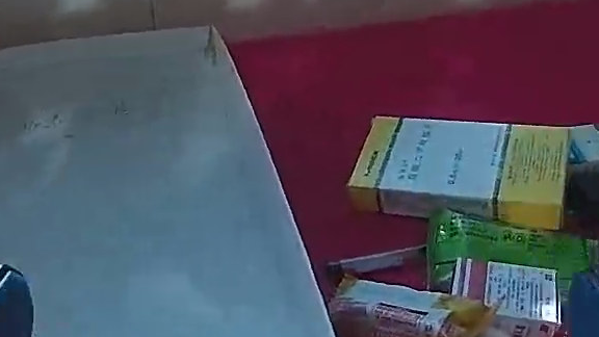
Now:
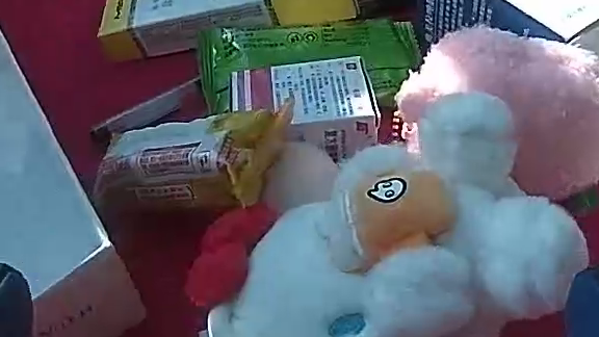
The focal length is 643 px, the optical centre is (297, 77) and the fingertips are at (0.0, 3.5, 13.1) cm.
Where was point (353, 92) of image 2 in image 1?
[545, 299]
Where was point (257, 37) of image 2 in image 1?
[477, 227]
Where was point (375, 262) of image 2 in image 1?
out of view
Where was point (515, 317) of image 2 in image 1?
out of view
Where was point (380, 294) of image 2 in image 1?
out of view
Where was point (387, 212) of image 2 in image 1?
out of view
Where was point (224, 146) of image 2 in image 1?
[446, 321]
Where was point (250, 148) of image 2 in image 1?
[464, 327]
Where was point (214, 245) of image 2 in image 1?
out of view
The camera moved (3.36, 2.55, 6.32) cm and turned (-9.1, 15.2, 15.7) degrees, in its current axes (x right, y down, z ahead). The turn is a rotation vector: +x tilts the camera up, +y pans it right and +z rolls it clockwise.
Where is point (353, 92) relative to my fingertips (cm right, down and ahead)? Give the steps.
Same point in image 1: (545, 299)
Lens distortion: too large to triangulate
Depth ≈ 21.9 cm
Right of the camera = (x − centre x) × depth ÷ focal length = (353 − 297) × 21.9 ÷ 643 = 1.9 cm
Down from the camera = (y − centre y) × depth ÷ focal length = (92 − 77) × 21.9 ÷ 643 = 0.5 cm
From the fingertips = (right, down, depth) − fingertips = (1.9, 0.5, 21.9) − (0.0, 3.5, 13.1) = (1.9, -3.0, 8.8) cm
Between the fingers? no
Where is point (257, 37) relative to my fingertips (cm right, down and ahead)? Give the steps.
Same point in image 1: (477, 227)
Lens distortion: too large to triangulate
Depth ≈ 26.5 cm
Right of the camera = (x − centre x) × depth ÷ focal length = (257 − 297) × 26.5 ÷ 643 = -1.6 cm
Down from the camera = (y − centre y) × depth ÷ focal length = (37 − 77) × 26.5 ÷ 643 = -1.6 cm
From the fingertips = (right, down, depth) − fingertips = (-1.6, -1.6, 26.5) − (0.0, 3.5, 13.1) = (-1.6, -5.1, 13.4) cm
Between the fingers? no
